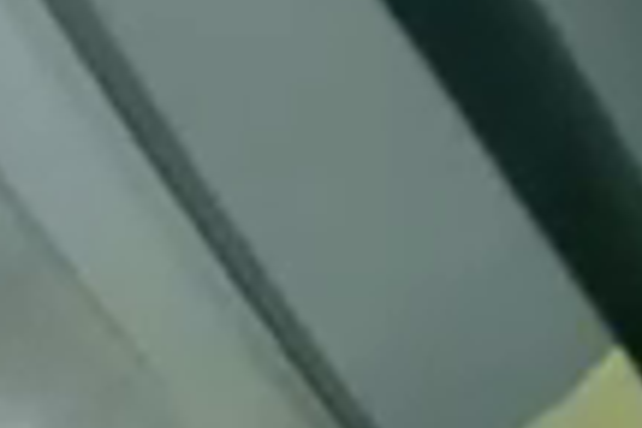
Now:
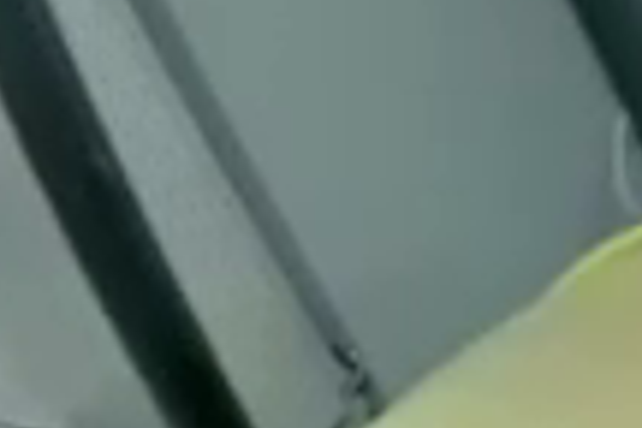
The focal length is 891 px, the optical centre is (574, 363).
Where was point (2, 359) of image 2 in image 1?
out of view
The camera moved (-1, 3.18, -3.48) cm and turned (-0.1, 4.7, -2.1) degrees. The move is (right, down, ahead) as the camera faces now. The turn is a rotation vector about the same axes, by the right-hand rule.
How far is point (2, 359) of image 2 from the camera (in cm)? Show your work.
Match in image 1: out of view, so can't triangulate
Depth by eye ~ 42.4 cm
